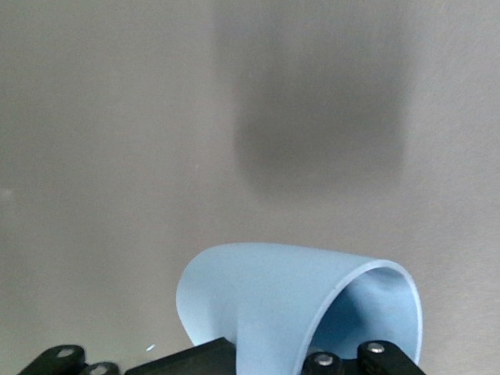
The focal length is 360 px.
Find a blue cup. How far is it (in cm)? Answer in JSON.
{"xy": [284, 301], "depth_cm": 12.2}
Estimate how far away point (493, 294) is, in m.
0.242
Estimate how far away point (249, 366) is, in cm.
11.8
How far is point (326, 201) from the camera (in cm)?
27.3
